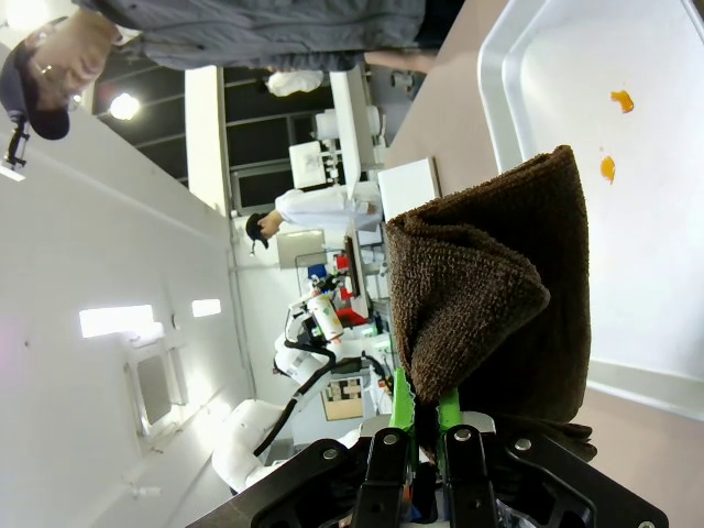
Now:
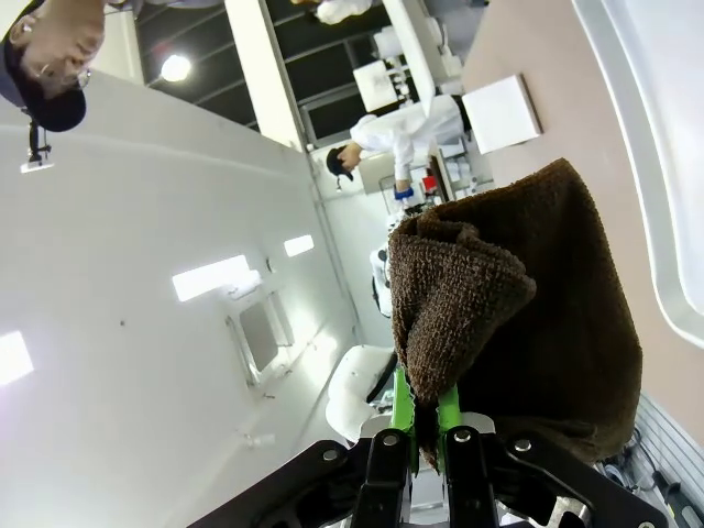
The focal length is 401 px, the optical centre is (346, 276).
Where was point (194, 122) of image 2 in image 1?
[129, 164]
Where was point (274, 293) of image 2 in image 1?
[174, 349]
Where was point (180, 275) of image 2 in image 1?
[87, 311]
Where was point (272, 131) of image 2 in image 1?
[200, 190]
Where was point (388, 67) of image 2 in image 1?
[323, 149]
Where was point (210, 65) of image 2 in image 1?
[156, 112]
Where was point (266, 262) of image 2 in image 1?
[171, 317]
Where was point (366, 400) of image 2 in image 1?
[254, 453]
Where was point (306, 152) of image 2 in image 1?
[229, 217]
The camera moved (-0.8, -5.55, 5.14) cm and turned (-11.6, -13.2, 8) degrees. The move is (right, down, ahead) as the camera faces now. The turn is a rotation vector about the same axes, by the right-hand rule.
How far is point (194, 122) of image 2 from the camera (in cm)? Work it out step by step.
Same point in image 1: (129, 164)
Lens distortion: too large to triangulate
Depth ≈ 308.9 cm
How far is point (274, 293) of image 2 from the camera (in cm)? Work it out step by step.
Same point in image 1: (174, 349)
Lens distortion: too large to triangulate
Depth ≈ 365.1 cm
